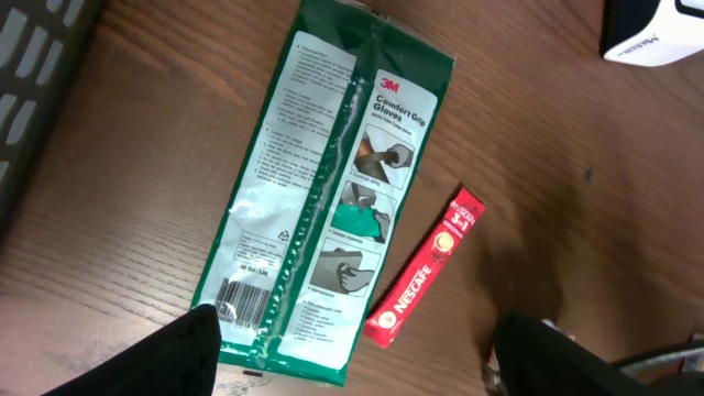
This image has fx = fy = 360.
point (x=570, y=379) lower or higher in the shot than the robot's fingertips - lower
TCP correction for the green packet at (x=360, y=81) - right: 0.4 cm and up: 3.1 cm
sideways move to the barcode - left: 8.6 cm
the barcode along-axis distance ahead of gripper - 13.6 cm
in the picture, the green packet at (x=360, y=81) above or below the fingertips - above
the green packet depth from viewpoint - 28.2 cm
